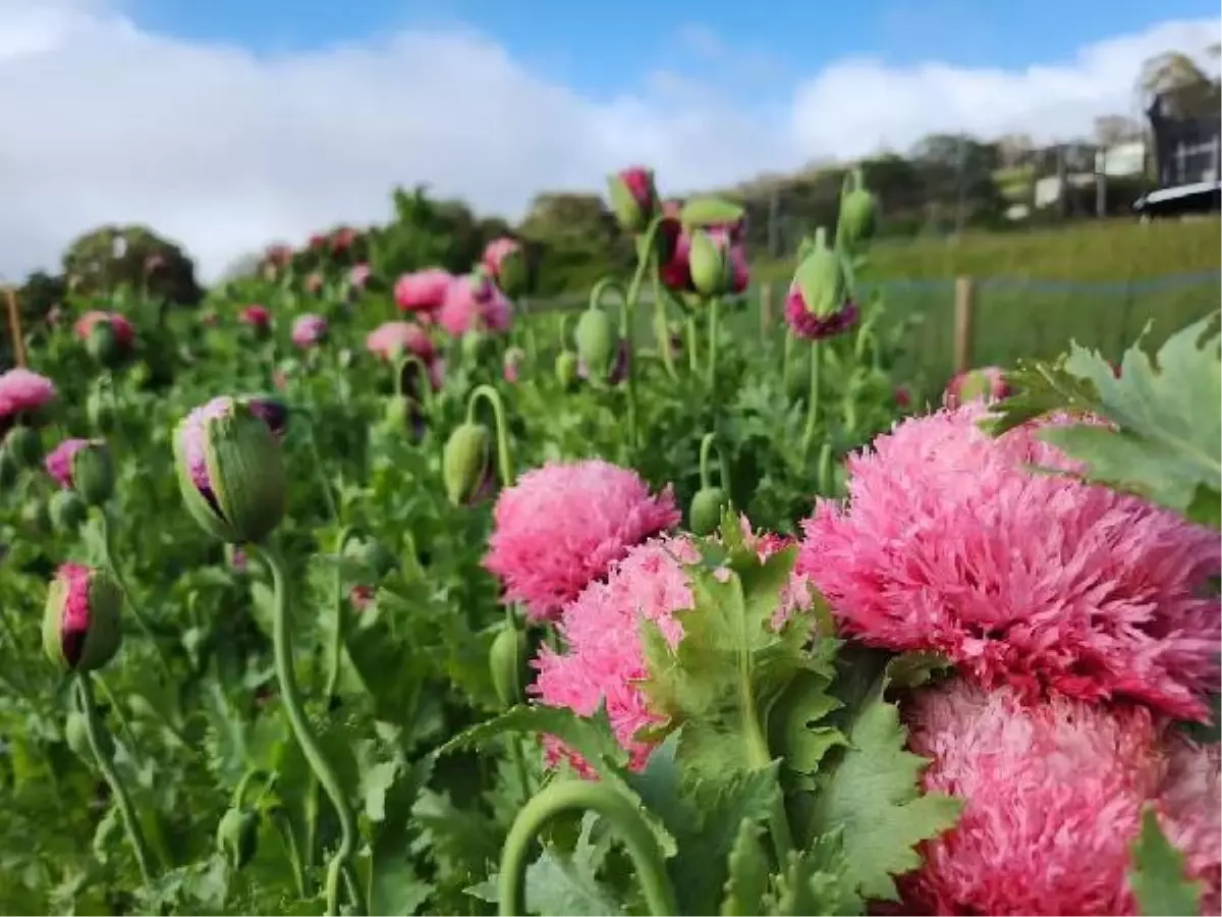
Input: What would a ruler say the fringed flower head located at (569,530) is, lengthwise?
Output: Maybe 7.6 centimetres.
